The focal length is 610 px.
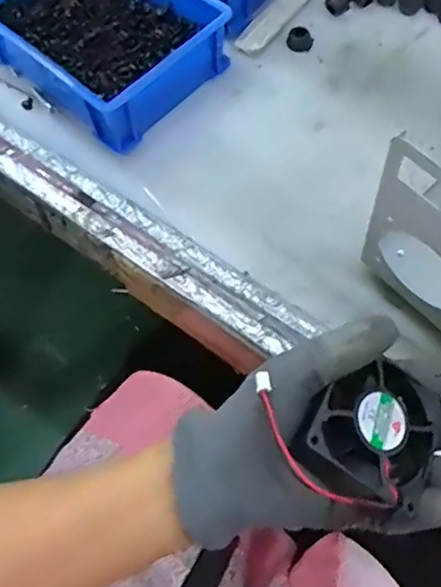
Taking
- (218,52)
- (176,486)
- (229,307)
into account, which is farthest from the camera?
(218,52)

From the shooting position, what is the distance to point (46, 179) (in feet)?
1.65

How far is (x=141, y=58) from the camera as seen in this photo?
0.52 meters

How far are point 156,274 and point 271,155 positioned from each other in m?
0.14

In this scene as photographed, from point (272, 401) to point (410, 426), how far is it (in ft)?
0.26

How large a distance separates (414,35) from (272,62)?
14.4 centimetres

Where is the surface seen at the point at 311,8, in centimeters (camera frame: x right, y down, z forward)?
(8.9, -28.2, 56.8)

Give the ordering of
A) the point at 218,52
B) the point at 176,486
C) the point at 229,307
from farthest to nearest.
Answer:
the point at 218,52
the point at 229,307
the point at 176,486

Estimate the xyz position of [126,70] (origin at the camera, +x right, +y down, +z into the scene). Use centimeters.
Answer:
(-8.0, -19.3, 51.2)

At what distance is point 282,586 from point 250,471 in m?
0.25

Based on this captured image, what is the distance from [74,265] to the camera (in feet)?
4.41

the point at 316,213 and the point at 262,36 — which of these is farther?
the point at 262,36

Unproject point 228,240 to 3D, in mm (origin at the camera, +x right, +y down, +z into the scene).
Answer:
(7, -43, 481)

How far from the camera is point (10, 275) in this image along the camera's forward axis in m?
1.35

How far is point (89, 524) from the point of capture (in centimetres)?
32.6

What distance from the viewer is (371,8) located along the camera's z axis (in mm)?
563

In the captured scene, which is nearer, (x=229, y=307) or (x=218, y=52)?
(x=229, y=307)

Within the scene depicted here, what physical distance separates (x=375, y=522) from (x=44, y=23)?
0.48 m

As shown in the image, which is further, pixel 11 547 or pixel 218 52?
pixel 218 52

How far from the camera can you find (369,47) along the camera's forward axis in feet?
1.80

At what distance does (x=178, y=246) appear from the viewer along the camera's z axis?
47.5cm

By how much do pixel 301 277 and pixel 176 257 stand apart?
98 millimetres

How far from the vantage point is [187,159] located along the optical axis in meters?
0.50
